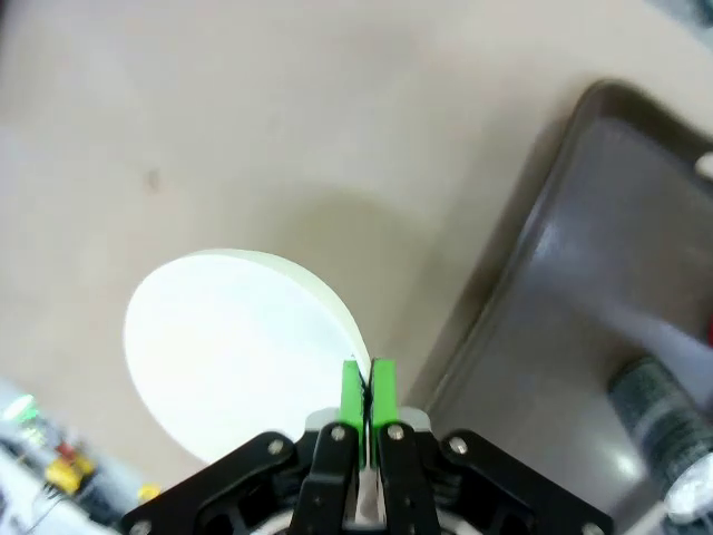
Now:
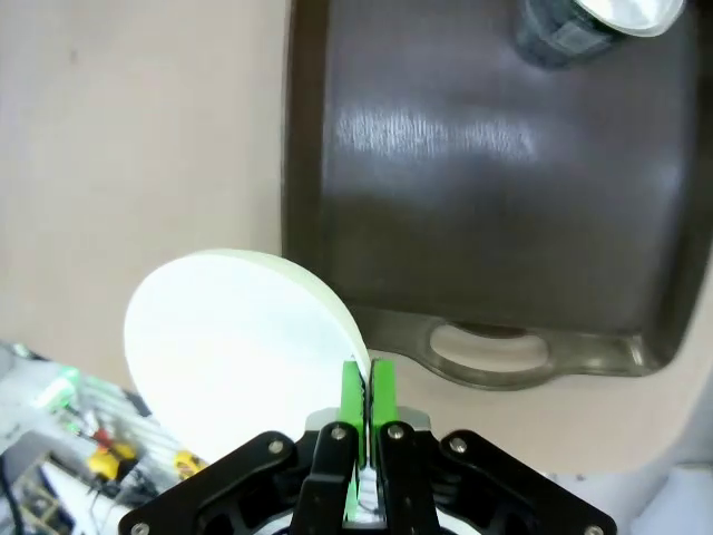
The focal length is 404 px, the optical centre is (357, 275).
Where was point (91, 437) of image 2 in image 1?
[56, 449]
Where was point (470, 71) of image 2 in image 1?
[568, 401]
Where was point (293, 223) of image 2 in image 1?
hidden
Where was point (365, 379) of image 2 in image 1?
on the gripper
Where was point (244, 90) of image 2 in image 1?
[379, 347]
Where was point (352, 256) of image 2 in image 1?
hidden
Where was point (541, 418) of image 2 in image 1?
out of view
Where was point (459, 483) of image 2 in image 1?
on the gripper
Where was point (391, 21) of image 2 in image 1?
[536, 350]
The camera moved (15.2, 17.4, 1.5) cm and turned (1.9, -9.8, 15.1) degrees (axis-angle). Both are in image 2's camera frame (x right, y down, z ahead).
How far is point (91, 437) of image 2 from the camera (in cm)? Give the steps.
Same point in image 1: (56, 449)
Lens distortion: too large to triangulate
Depth by eye ≈ 63.5 cm
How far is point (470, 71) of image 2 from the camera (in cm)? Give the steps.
Same point in image 1: (568, 401)
Lens distortion: too large to triangulate
Depth by eye ≈ 21.3 cm
